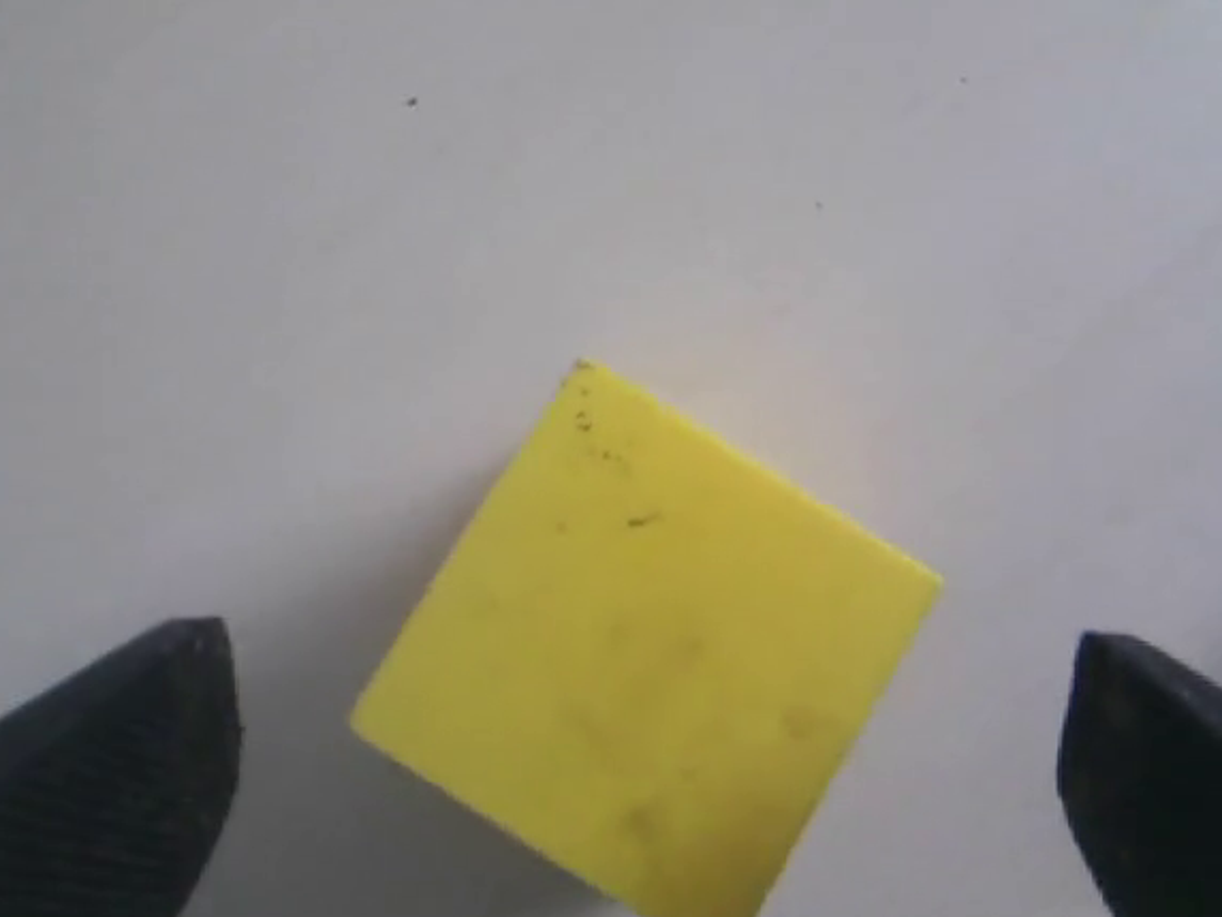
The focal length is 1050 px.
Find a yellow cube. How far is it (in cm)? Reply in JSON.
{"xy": [646, 657], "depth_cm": 14.1}
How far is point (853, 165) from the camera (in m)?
0.213
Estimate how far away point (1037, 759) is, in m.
0.200
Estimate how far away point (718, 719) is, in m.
0.140
